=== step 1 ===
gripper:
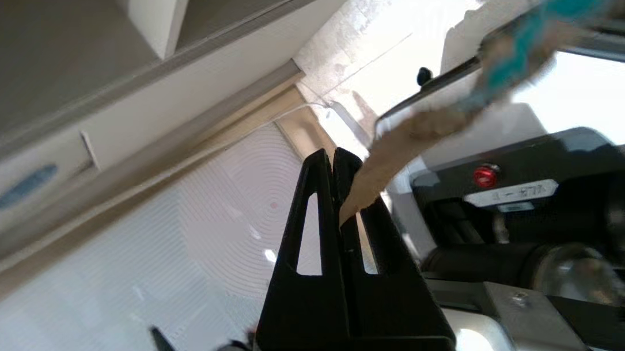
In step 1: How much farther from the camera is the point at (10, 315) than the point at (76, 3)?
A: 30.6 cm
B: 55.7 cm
A
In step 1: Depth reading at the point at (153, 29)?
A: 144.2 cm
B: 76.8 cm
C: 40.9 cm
C
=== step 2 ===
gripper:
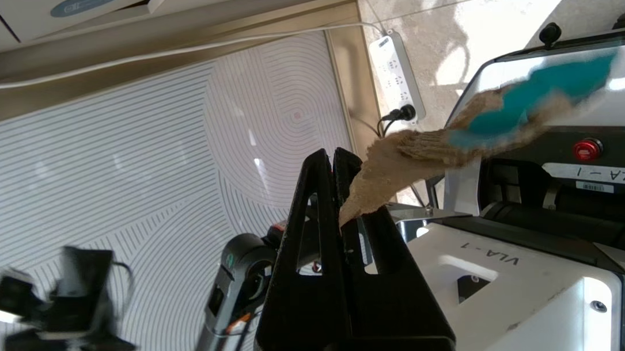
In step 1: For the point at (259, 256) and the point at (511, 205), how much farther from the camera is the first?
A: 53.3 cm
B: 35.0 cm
A
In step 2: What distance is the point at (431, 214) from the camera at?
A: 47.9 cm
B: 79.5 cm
A
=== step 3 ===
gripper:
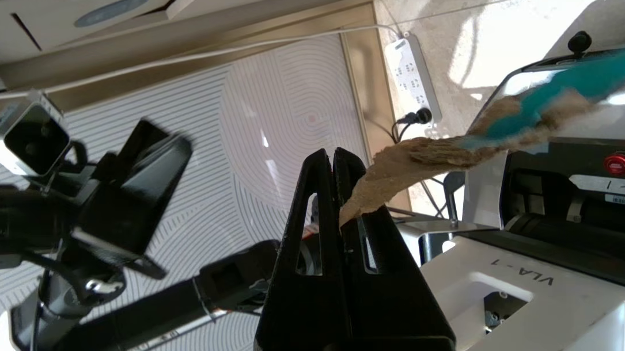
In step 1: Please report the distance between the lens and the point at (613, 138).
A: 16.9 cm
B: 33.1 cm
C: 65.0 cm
B
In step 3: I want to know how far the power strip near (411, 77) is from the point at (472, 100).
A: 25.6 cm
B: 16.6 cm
B
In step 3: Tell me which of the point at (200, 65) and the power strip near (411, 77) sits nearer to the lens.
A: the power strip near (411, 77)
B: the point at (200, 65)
B
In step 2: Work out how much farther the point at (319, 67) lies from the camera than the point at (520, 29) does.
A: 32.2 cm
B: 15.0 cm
A
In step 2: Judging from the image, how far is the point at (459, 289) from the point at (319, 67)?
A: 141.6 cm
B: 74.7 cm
B
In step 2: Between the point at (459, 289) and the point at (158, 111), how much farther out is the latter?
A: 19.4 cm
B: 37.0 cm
B
